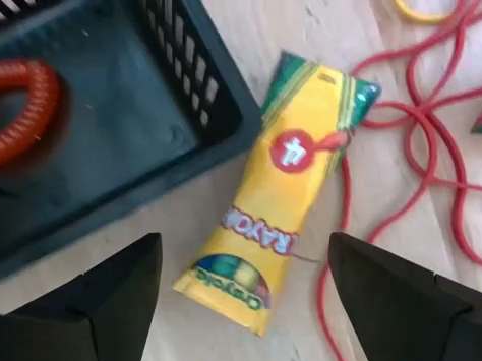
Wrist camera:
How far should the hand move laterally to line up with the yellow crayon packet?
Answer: right: 1.0 centimeters
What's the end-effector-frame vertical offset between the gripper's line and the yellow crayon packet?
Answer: up: 1.7 centimeters
